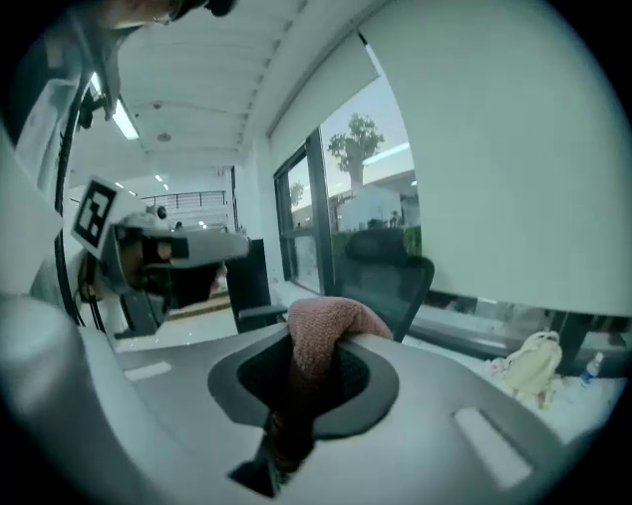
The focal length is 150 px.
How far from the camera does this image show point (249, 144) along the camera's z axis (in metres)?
2.036

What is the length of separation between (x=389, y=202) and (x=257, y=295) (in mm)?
1405

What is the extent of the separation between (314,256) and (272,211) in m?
0.936

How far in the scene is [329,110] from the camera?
0.905m

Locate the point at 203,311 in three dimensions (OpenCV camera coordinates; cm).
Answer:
(-179.4, 95.9, 199.3)

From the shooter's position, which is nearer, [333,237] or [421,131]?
[421,131]

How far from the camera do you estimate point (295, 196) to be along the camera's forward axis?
1759 mm

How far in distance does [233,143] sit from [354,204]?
2841 millimetres

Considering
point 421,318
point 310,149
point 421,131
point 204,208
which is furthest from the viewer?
point 204,208

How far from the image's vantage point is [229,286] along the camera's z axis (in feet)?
4.197

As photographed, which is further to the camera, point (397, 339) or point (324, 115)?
point (324, 115)

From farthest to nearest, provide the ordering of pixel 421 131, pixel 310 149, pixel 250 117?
pixel 250 117 → pixel 310 149 → pixel 421 131

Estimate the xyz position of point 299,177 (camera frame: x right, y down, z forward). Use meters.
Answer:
(-0.185, -0.856, 1.605)

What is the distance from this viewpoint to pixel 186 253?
4.15 inches

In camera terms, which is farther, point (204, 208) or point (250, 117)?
point (204, 208)

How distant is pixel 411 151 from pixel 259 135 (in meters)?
2.206

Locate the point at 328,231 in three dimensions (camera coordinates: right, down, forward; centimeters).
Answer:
(11.5, -19.4, 138.0)

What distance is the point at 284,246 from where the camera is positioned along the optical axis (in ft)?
7.164

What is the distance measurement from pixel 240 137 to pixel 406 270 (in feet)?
10.621

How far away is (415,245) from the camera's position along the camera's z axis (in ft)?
2.173

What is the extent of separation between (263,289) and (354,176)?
1322 millimetres

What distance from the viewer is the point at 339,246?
50.22 inches

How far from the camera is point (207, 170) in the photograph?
5.859 metres
